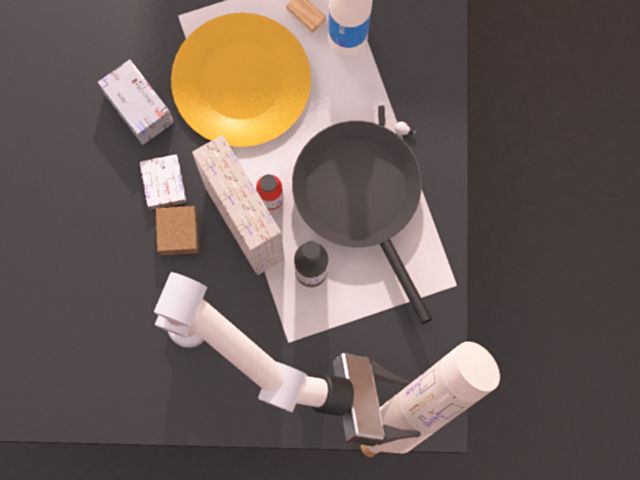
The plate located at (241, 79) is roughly 0.26 metres across.
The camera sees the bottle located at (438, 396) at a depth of 1.93 metres.
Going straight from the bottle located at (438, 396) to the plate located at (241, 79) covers 0.75 metres.
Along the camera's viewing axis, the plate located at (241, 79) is 2.29 metres out.
